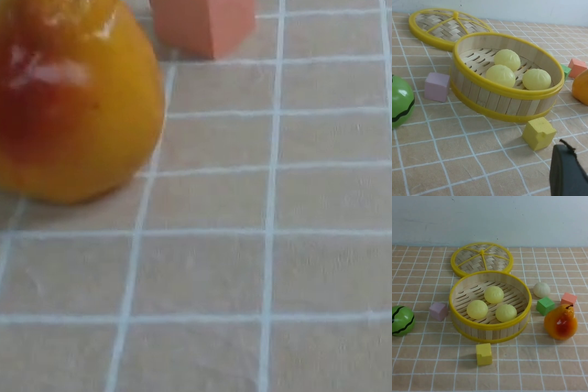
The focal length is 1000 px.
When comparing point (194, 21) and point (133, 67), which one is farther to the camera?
point (194, 21)

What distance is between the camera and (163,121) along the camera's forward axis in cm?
38.4

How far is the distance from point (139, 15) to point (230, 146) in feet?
0.38

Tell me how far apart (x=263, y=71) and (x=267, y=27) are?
37mm

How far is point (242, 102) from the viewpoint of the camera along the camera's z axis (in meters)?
0.43

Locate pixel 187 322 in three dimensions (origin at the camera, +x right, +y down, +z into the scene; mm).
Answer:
(-3, 42, 333)

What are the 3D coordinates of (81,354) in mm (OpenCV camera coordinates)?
(-37, 52, 327)

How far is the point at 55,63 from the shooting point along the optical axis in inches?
13.35

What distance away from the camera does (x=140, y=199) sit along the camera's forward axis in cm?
38.4

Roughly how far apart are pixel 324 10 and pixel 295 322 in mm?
201

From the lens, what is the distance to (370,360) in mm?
312

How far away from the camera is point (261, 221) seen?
0.37 m

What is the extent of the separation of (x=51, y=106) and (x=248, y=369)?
0.11 metres

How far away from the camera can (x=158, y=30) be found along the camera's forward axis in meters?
0.47

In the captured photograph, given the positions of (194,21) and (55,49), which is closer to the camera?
(55,49)

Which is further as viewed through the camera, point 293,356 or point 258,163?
point 258,163

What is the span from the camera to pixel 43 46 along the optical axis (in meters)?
0.34

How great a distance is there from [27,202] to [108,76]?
0.07m

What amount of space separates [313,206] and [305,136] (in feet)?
0.14

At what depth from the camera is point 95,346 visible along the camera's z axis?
12.96 inches

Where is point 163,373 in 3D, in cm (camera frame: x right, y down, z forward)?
(-1.0, 5.7, 31.7)
